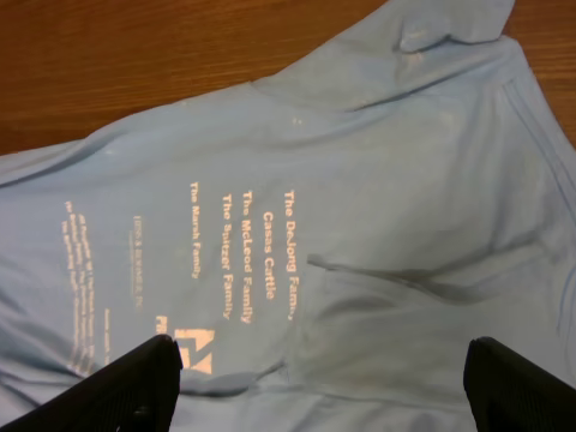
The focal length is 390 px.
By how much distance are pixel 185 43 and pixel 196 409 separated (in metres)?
0.343

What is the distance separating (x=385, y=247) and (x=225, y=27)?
9.89 inches

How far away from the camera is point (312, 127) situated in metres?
0.338

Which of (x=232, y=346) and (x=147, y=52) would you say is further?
(x=147, y=52)

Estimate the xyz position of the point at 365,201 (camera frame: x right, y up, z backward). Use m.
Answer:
(0.066, 0.013, -0.322)

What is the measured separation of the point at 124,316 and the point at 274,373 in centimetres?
16.0

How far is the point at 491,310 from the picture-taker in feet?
0.948

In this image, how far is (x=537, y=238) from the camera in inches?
11.03

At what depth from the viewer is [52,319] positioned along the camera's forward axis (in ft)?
1.368

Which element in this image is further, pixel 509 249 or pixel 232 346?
pixel 232 346

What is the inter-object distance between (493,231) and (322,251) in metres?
0.139

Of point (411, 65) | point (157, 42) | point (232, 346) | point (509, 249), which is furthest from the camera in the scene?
point (157, 42)

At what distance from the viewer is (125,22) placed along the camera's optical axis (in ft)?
1.318

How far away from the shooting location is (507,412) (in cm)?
7.3

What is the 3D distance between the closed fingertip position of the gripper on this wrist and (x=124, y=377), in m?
0.044

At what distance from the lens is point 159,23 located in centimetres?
39.0

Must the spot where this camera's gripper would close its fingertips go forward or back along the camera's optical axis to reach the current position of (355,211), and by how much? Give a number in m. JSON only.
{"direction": "forward", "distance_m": 0.230}

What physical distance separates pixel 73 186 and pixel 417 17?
0.365 meters

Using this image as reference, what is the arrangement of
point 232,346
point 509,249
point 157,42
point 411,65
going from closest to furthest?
point 509,249 < point 411,65 < point 232,346 < point 157,42

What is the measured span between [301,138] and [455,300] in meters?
0.185

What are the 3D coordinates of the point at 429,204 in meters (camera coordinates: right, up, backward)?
(0.115, 0.009, -0.306)

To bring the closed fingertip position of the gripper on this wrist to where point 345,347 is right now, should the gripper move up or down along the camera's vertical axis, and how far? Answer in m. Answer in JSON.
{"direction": "down", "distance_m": 0.075}

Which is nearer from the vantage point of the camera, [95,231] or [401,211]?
[401,211]

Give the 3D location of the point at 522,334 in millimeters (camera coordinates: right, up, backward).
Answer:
(179, -91, -281)

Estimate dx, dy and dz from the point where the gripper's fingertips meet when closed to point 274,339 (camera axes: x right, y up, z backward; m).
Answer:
(-0.019, -0.073, -0.248)

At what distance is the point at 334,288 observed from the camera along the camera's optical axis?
328 mm

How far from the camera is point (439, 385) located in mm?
297
